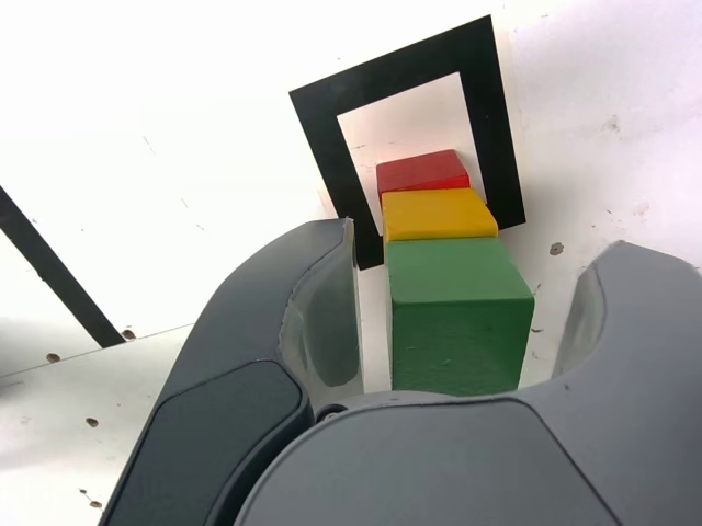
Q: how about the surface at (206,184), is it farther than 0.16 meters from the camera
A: yes
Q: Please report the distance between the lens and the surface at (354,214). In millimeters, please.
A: I'd estimate 237 millimeters.
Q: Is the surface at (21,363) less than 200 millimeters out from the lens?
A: no
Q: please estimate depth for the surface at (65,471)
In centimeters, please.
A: Looks like 36.7 centimeters.
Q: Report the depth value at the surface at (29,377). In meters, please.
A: I'd estimate 0.311 meters.
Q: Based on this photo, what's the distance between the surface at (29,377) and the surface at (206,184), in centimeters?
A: Close to 21.7 centimeters.
